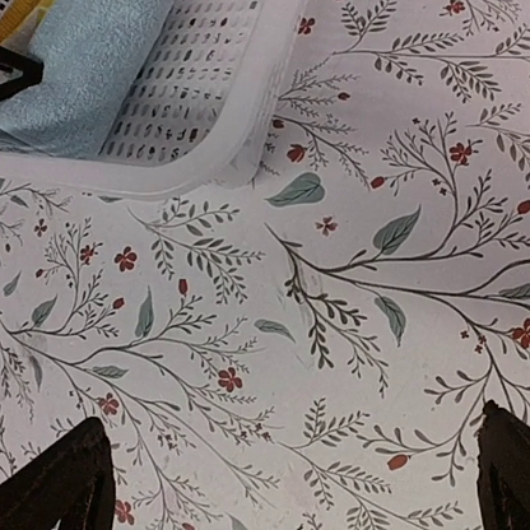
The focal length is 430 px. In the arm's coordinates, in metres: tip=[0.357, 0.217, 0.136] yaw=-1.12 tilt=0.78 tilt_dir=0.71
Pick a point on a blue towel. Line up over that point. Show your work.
Blue towel: at (93, 40)
Spot straight below the gripper: (357, 393)
Error right in the picture ≈ -0.147 m
Error up in the picture ≈ 0.215 m
Picture right, in the arm's axes = (cos(yaw), sin(yaw)) = (cos(-1.12), sin(-1.12)) = (0.436, -0.900)
Picture up, in the arm's axes = (-sin(yaw), cos(yaw)) = (0.900, 0.436)
Move = error right × picture right + error up × picture up = -0.147 × (0.436, -0.900) + 0.215 × (0.900, 0.436) = (0.129, 0.226) m
Target = tip + move = (0.357, 0.217) + (0.129, 0.226) = (0.486, 0.443) m
Length of the move = √(0.129² + 0.226²) = 0.260 m
Already lined up (within 0.02 m)? 0.260 ≥ 0.02, so no
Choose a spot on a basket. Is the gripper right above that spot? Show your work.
Basket: at (190, 128)
Spot straight below the gripper: (357, 393)
Error right in the picture ≈ -0.101 m
Error up in the picture ≈ 0.169 m
Picture right, in the arm's axes = (cos(yaw), sin(yaw)) = (cos(-1.12), sin(-1.12)) = (0.436, -0.900)
Picture up, in the arm's axes = (-sin(yaw), cos(yaw)) = (0.900, 0.436)
Move = error right × picture right + error up × picture up = -0.101 × (0.436, -0.900) + 0.169 × (0.900, 0.436) = (0.108, 0.165) m
Target = tip + move = (0.357, 0.217) + (0.108, 0.165) = (0.465, 0.382) m
Length of the move = √(0.108² + 0.165²) = 0.197 m
Lined up (within 0.02 m)? 0.197 ≥ 0.02, so no
